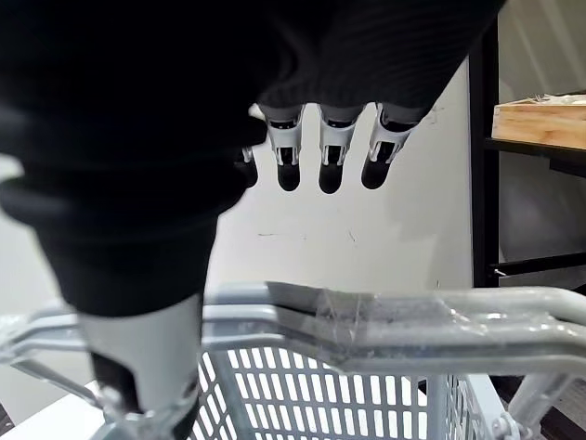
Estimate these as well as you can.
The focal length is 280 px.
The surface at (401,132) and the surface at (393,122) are 13 mm apart.
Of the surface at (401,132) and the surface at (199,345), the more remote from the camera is the surface at (401,132).
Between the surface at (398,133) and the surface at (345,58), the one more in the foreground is the surface at (345,58).
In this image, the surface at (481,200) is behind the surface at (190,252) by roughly 567 mm.
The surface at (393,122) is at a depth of 122 mm.
